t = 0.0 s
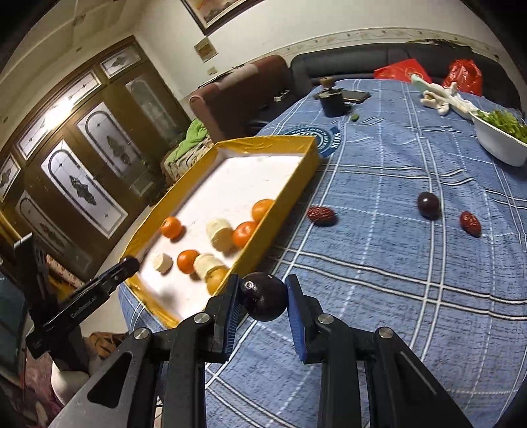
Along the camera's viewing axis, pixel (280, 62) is 135 cm out.
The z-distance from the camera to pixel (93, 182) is 203 cm.
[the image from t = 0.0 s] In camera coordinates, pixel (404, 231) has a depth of 17 cm.
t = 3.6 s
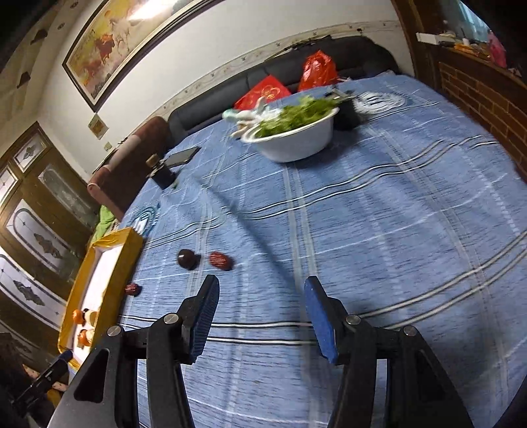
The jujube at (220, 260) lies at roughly 22 cm from the camera.
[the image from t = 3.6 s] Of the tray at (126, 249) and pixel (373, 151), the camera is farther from the tray at (126, 249).
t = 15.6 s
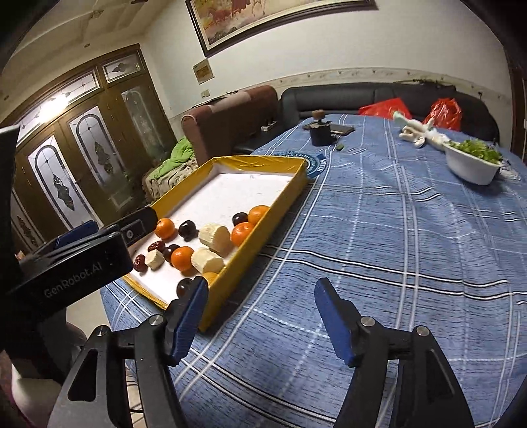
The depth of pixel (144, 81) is 218 cm.
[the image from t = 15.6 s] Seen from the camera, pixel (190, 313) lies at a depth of 8 cm.
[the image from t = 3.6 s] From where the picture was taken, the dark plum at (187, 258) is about 25 cm away.
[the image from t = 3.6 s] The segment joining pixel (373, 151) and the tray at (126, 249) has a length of 44 cm.
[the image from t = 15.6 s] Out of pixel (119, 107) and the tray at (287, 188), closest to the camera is the tray at (287, 188).
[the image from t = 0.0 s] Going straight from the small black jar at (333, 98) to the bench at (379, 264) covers 37 cm.
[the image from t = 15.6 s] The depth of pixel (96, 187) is 210 cm.
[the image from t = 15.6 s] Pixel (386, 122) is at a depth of 49 cm.
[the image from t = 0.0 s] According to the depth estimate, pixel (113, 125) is 202 cm from the camera.
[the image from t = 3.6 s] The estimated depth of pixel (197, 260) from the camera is 26 cm.
